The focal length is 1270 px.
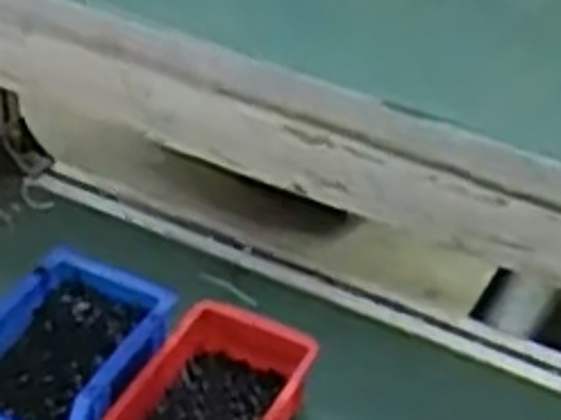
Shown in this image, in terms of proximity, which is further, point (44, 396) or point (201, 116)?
point (44, 396)

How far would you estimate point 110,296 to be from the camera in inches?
35.86

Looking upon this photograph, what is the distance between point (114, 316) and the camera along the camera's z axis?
88.8 centimetres

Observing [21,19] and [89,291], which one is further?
[89,291]

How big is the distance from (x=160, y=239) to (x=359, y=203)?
20.40 inches

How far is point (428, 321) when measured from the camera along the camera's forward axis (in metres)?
1.007

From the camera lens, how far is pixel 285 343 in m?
0.900

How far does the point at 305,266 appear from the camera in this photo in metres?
1.033

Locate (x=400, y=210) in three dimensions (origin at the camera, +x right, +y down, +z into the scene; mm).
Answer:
(49, 0, 521)

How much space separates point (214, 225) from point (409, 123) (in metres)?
0.592

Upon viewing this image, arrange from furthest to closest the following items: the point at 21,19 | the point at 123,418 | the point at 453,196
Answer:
the point at 123,418 > the point at 21,19 > the point at 453,196

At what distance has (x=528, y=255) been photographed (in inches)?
19.80

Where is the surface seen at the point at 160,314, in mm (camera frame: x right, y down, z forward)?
(-83, 72, 873)

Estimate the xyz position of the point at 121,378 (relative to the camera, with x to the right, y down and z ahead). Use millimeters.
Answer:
(-105, 111, 830)

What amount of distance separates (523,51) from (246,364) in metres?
0.428

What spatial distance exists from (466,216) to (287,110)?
83 millimetres

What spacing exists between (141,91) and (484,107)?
5.89 inches

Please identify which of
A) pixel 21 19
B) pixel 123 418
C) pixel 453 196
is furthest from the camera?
pixel 123 418

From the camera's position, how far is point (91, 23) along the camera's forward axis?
21.29 inches

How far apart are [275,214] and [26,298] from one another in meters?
0.273

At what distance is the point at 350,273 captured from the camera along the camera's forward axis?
1028mm

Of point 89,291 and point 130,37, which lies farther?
point 89,291

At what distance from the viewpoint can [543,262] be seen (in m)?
0.502
